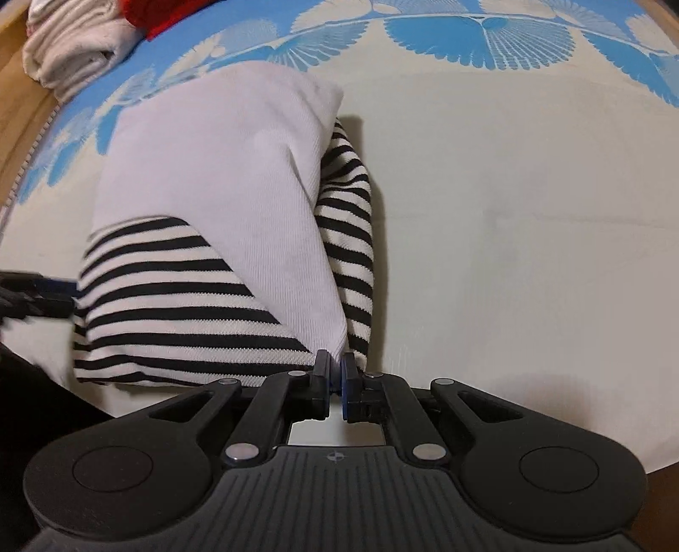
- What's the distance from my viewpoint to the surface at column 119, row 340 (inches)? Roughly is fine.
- approx. 7 inches
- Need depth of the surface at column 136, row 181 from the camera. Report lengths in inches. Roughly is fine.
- approx. 8 inches
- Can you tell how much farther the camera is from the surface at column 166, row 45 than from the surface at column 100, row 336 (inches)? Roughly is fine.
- approx. 14 inches
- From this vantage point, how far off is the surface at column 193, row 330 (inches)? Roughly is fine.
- approx. 6 inches
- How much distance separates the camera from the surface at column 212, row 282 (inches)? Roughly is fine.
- approx. 6 inches
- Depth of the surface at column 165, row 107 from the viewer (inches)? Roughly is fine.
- approx. 8 inches
